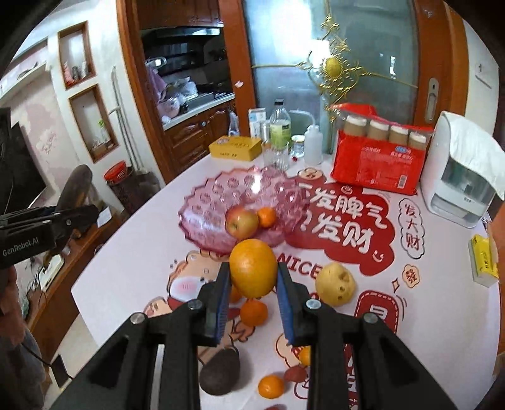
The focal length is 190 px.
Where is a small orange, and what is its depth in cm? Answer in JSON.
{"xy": [267, 217], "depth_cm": 40.8}
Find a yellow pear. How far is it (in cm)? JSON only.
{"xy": [335, 284], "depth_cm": 26.2}
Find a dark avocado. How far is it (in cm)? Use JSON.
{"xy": [219, 375], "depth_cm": 18.7}
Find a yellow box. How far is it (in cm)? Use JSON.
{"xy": [235, 148], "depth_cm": 65.1}
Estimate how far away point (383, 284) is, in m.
0.296
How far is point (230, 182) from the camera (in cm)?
49.8
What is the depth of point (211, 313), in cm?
7.8
